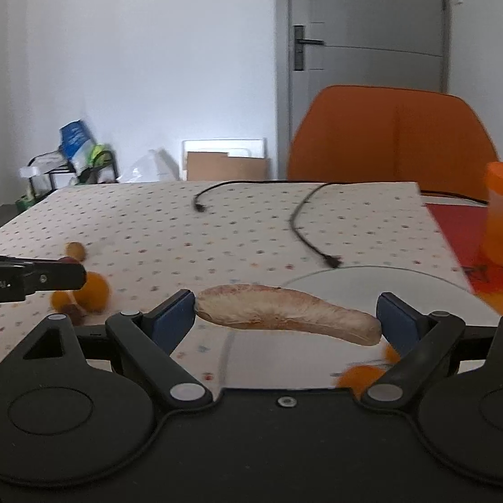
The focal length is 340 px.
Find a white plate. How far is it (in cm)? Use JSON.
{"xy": [258, 359], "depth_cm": 20.4}
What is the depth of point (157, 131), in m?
1.734
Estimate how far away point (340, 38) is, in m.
1.444
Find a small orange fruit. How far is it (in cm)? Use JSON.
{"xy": [93, 296], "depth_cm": 26.2}
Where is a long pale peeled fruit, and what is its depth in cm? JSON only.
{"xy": [236, 306], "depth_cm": 11.8}
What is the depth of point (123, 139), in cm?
176.4
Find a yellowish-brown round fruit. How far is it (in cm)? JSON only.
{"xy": [75, 249], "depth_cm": 33.9}
